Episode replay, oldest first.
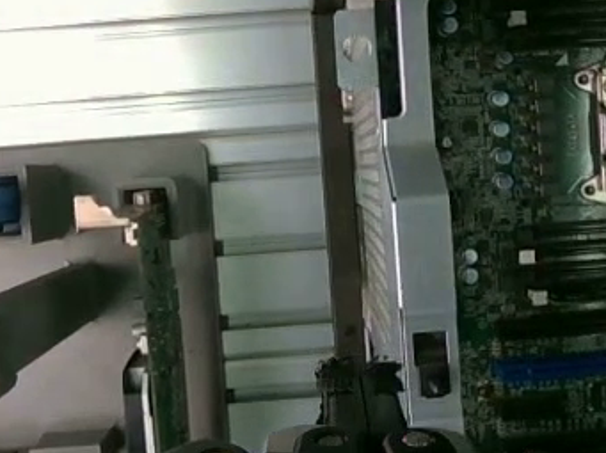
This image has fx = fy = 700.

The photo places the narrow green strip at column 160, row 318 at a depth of 31.1 centimeters.
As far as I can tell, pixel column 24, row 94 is 37.0 centimeters from the camera.
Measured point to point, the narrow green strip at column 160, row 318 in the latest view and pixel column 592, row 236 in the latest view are 21.6 centimeters apart.
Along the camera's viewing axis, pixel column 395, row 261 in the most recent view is 20.7 centimeters out.
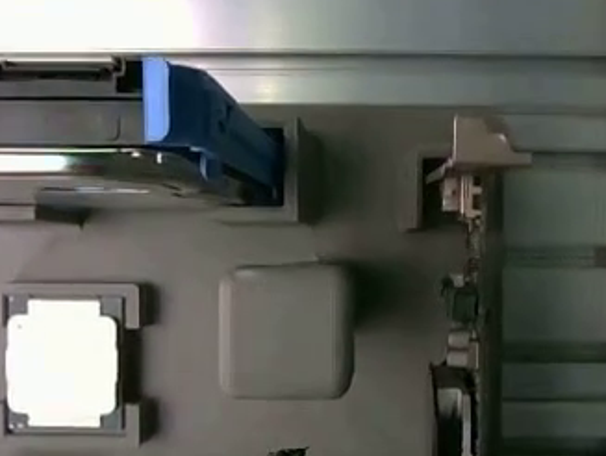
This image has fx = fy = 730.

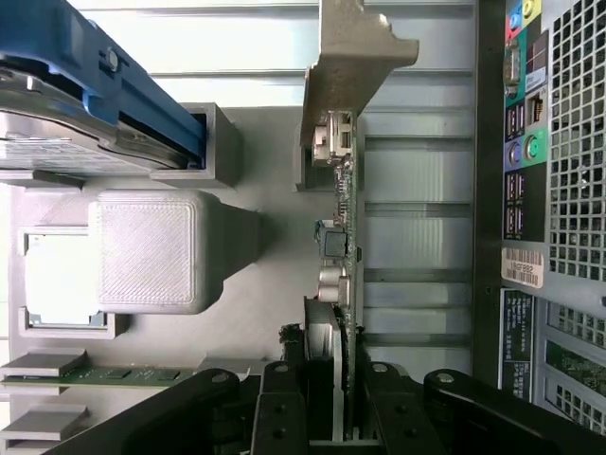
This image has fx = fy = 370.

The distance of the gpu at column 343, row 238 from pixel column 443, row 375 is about 5.5 centimeters.
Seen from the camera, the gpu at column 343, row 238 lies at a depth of 13.5 centimeters.
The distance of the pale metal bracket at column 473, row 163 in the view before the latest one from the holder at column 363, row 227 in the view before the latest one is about 12.5 centimeters.
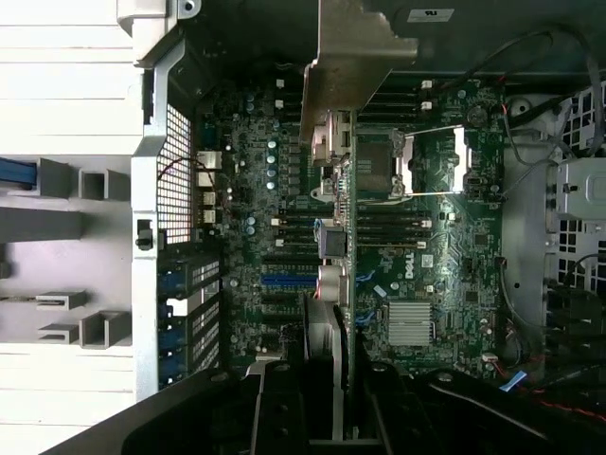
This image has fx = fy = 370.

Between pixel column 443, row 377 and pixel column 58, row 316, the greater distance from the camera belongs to pixel column 58, row 316.
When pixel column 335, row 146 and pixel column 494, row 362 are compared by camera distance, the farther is pixel column 494, row 362.
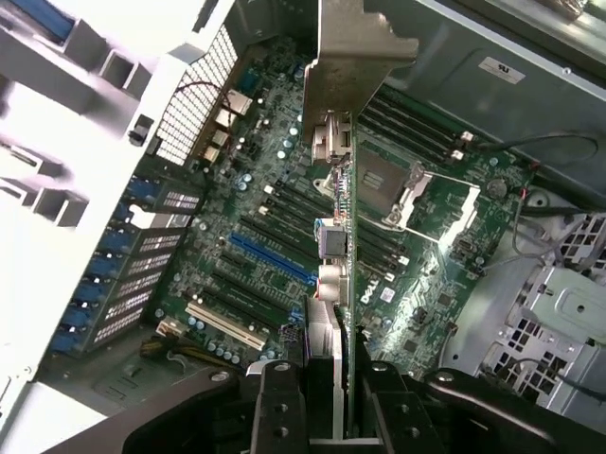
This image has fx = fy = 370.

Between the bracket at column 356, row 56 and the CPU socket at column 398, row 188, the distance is 29.7 centimeters.
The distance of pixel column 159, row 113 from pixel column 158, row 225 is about 10.2 centimeters.
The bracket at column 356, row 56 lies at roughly 8.8 centimeters from the camera.
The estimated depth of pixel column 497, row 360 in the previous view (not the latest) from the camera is 37.4 centimeters.
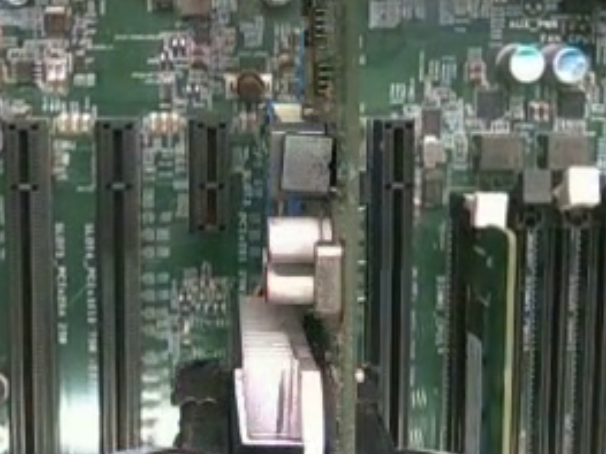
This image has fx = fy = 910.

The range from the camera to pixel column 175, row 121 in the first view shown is 36.9 centimeters.
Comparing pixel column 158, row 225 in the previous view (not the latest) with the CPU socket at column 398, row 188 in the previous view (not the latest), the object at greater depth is the CPU socket at column 398, row 188 in the previous view (not the latest).
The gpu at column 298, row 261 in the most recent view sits 13.9 centimeters from the camera.
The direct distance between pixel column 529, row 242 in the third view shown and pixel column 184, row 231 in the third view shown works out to 17.0 centimeters.
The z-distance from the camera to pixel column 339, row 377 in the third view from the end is 11.4 centimeters.
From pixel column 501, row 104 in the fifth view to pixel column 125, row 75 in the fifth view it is 35.2 centimeters.
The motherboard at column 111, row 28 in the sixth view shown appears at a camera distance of 19.8 centimeters.
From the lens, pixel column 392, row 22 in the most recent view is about 20.5 centimeters away.
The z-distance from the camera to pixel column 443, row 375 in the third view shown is 10.5 centimeters.
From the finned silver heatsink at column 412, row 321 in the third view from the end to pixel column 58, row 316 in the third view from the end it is 38.2 centimeters.
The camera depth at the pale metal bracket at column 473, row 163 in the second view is 17.5 centimeters.
